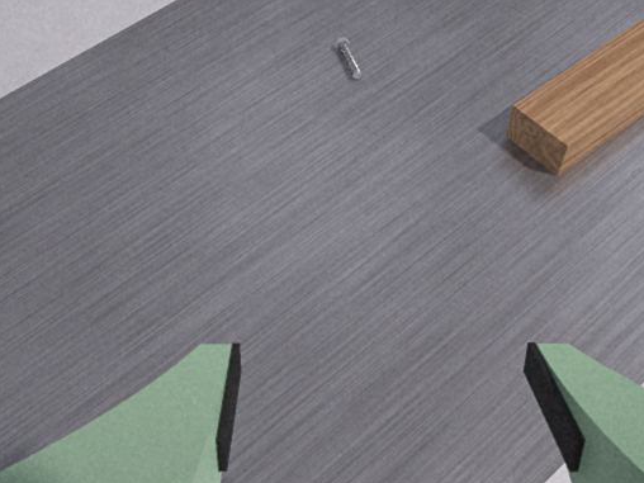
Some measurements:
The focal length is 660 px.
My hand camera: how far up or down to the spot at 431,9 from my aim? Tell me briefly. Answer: Estimate: 2.1 cm up.
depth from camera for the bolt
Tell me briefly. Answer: It's roughly 39.6 cm from the lens.
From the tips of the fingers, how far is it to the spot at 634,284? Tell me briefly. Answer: Around 21.5 cm, I'd say.
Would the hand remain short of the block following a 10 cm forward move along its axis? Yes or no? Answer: yes
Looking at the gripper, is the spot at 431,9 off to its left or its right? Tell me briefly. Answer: The answer is right.
